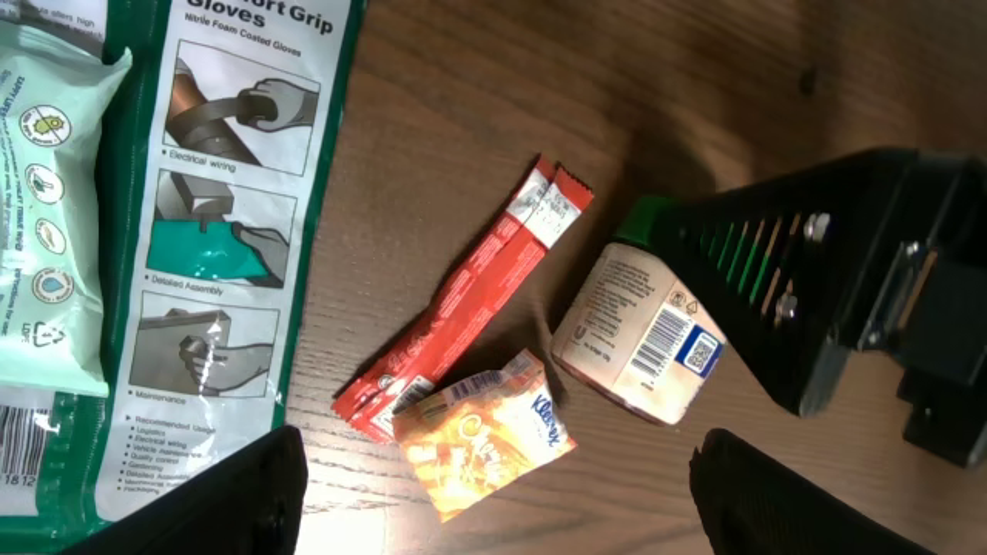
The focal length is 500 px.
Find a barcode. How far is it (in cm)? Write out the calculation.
Position in the image: (653, 356)
Edges: (645, 370), (678, 316)
Span in the image = sqrt((678 - 645)^2 + (370 - 316)^2) = 63 px
Actual span: about 2.5 cm
Depth = focal length * actual span / span in the image = 500 * 2.5 / 63 = 19.8 cm
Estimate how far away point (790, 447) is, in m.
0.313
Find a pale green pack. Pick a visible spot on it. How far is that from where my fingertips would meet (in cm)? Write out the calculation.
Where the fingertips would meet: pixel (492, 455), depth: about 9.5 cm
Pale green pack: pixel (59, 85), depth: about 15.7 cm
Forward = object depth - fingertip depth = 15.7 - 9.5 = 6.2 cm
Right of the fingertips: about -13.8 cm
Down from the fingertips: about -9.5 cm
Distance = sqrt(forward^2 + right^2 + down^2) = sqrt(6.2^2 + (-13.8)^2 + (-9.5)^2) = 17.9 cm
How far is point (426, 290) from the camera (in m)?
0.237
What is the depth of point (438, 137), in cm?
22.7
